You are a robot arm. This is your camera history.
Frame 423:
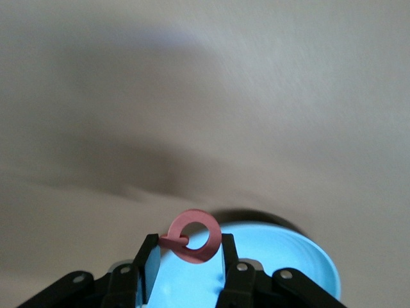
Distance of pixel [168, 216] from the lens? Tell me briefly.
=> Estimated at 23.4 centimeters.
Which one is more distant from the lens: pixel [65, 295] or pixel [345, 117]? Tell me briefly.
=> pixel [345, 117]
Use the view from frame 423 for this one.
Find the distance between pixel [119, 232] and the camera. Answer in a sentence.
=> That's 23.8 centimeters.
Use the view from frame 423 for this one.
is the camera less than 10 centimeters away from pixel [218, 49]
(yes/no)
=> No.
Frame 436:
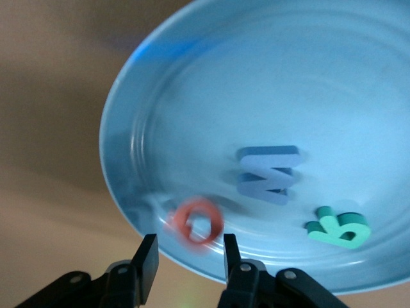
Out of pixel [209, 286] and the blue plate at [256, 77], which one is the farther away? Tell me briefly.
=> Probably pixel [209, 286].
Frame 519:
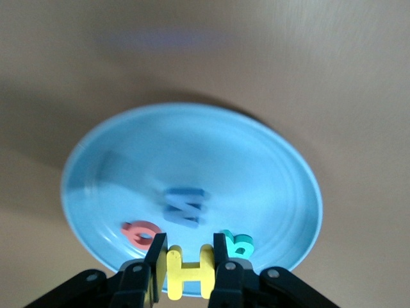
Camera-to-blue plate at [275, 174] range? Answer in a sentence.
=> The blue plate at [275, 174] sits about 18.5 centimeters away.
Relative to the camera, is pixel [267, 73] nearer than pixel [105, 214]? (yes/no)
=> Yes.
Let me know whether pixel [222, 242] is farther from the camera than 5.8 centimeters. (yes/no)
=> Yes.
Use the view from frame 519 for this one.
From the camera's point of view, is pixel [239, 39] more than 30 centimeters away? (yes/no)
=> No.
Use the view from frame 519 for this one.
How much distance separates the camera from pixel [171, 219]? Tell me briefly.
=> Roughly 20.9 centimeters.
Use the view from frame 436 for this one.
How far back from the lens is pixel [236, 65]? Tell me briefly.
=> 11.1 centimeters, roughly.
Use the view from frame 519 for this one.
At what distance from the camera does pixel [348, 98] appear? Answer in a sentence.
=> That's 15.8 centimeters.
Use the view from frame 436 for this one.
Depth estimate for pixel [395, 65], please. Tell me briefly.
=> 10.0 centimeters, roughly.
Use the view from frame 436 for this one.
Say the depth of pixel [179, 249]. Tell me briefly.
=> Approximately 18.3 centimeters.
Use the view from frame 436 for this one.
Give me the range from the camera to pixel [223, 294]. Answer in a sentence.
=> The depth is 9.0 centimeters.
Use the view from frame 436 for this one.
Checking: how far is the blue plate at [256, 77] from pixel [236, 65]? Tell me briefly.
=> About 1.1 centimeters apart.
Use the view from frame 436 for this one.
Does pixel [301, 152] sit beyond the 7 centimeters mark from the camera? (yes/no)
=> Yes.
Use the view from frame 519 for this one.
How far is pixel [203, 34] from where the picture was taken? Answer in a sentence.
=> It's 14.3 centimeters away.
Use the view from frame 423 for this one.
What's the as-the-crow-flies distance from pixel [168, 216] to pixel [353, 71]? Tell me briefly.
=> About 20.0 centimeters, straight-line.
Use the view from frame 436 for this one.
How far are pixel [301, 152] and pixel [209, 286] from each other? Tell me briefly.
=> Somewhere around 18.1 centimeters.
